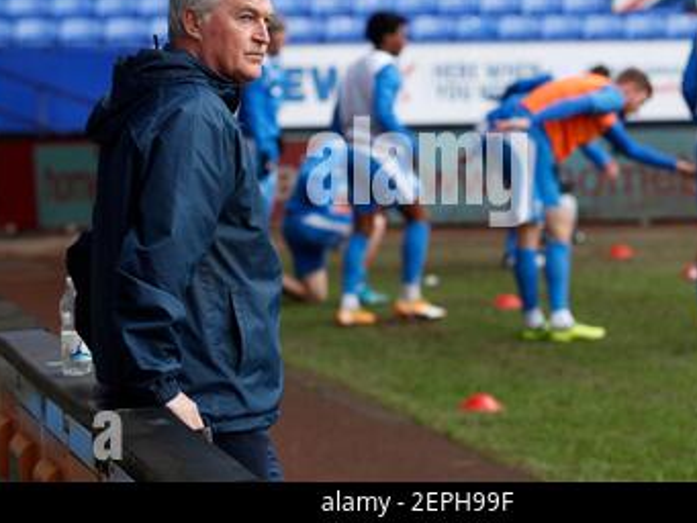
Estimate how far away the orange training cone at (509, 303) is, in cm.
1203.5
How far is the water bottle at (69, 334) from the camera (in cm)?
466.8
